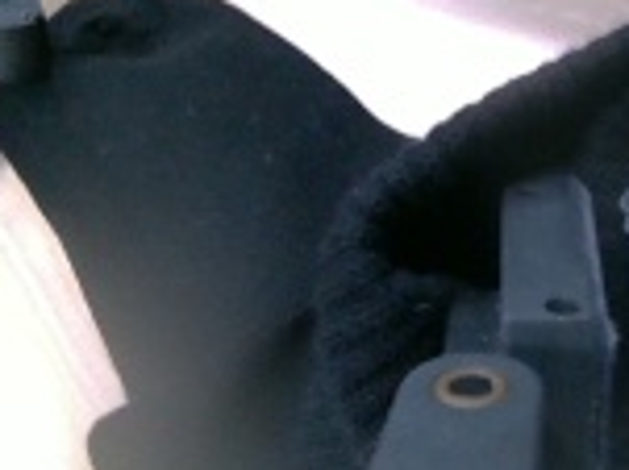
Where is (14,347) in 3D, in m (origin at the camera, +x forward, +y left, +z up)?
(0.277, 0.080, -0.031)

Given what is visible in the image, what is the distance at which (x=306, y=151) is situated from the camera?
216 millimetres

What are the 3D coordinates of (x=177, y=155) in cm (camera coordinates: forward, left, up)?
(22.7, 3.1, 1.9)

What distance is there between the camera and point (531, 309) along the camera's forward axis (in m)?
0.08

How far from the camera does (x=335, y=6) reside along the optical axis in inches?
10.34

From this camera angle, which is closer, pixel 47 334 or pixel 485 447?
pixel 485 447

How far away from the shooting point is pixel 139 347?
21.1cm

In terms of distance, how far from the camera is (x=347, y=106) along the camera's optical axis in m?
0.22

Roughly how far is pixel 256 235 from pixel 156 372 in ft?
0.12

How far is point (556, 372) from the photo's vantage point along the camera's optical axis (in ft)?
0.25

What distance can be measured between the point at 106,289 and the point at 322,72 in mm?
73

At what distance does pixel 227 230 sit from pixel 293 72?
0.05m

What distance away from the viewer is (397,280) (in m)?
0.13

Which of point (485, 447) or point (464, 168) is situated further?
point (464, 168)

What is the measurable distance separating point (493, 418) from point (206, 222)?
154 mm

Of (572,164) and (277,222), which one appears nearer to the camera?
(572,164)

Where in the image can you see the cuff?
(622, 106)

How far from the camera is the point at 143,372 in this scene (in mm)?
207
